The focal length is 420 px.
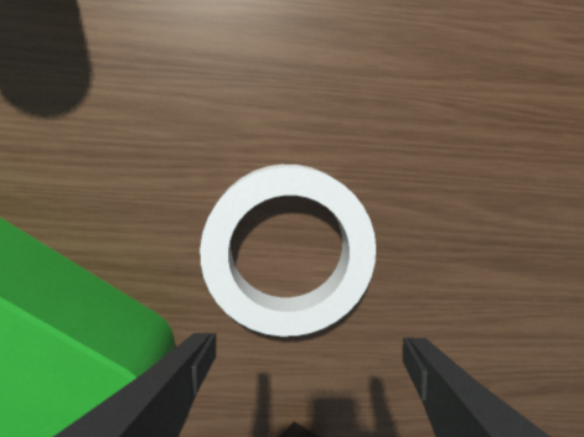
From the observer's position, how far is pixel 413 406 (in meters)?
0.32

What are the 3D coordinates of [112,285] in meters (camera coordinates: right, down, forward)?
(-0.120, 0.045, 0.279)

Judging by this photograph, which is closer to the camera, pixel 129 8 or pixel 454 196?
pixel 129 8

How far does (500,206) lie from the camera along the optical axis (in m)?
0.29

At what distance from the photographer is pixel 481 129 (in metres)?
0.28

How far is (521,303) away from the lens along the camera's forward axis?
0.997ft

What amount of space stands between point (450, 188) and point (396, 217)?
0.04 metres

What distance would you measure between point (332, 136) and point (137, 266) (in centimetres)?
15.5

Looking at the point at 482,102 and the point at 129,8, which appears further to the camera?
the point at 482,102

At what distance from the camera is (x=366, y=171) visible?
0.905 ft

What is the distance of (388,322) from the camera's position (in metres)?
0.30

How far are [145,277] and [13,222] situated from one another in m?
0.09

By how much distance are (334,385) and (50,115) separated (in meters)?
0.26

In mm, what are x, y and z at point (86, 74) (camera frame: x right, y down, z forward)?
(-123, -86, 252)

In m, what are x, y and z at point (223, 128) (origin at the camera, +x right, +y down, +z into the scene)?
(-0.043, -0.057, 0.264)

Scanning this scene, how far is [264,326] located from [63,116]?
0.587 feet

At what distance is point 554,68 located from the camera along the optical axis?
0.888 feet

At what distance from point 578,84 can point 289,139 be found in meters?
0.20

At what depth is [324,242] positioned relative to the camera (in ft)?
0.93

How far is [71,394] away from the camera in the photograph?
29.0cm
